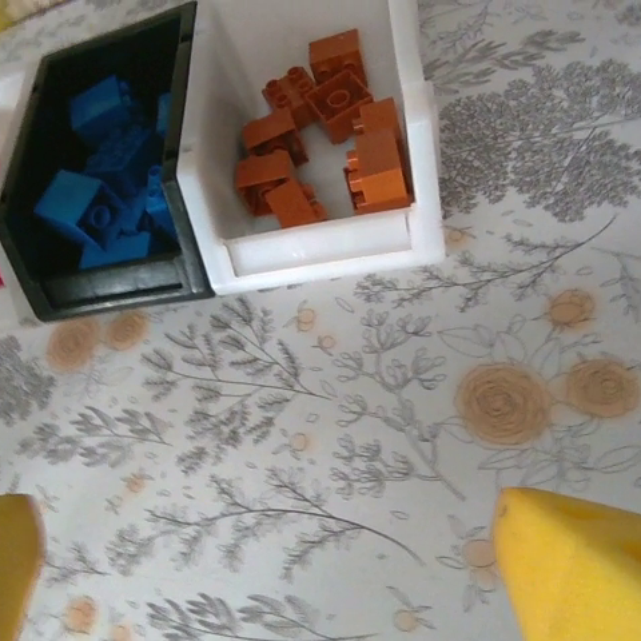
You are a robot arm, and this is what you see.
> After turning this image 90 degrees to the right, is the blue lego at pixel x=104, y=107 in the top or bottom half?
Top
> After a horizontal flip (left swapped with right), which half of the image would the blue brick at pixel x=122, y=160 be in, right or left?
Right
